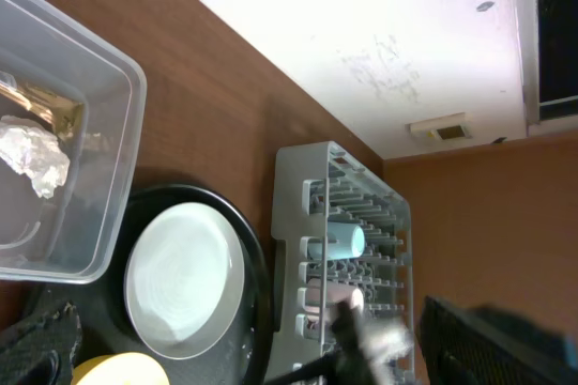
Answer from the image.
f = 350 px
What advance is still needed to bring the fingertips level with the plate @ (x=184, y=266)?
28.7 cm
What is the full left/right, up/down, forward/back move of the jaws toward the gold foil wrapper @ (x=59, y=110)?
left by 17.5 cm, up by 0.1 cm, forward by 24.5 cm
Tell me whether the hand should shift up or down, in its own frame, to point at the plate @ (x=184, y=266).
down
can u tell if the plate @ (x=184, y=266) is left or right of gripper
left
